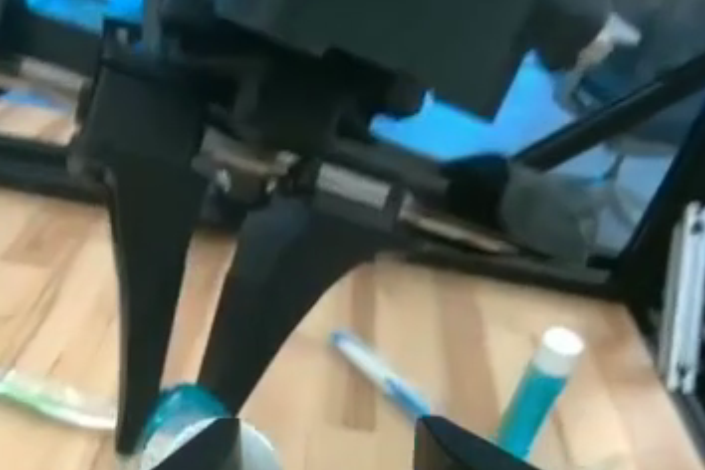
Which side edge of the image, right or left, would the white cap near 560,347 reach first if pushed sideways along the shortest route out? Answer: right
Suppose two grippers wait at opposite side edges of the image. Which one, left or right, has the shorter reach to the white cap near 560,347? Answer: right
